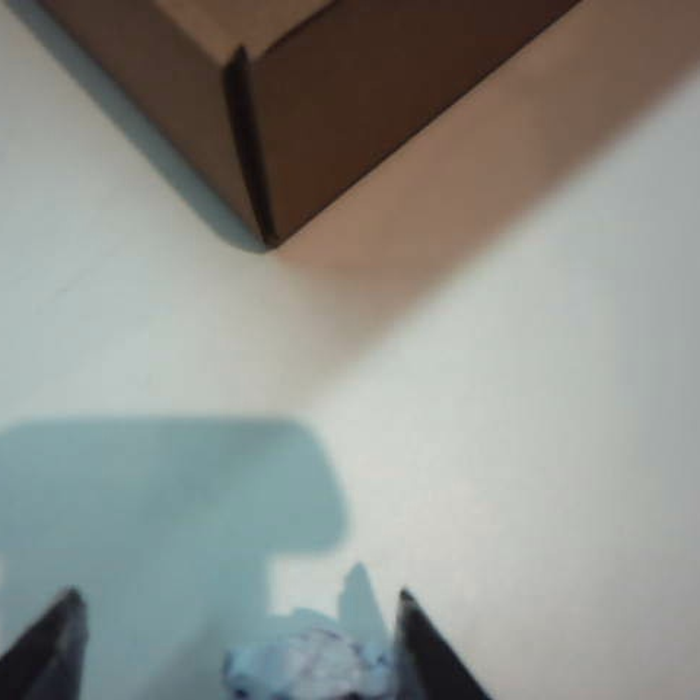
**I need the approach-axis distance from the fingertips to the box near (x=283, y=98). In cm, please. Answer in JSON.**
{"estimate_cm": 5}

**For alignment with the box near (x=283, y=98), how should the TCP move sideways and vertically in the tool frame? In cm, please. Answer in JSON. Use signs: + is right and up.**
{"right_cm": 1, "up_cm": 6}

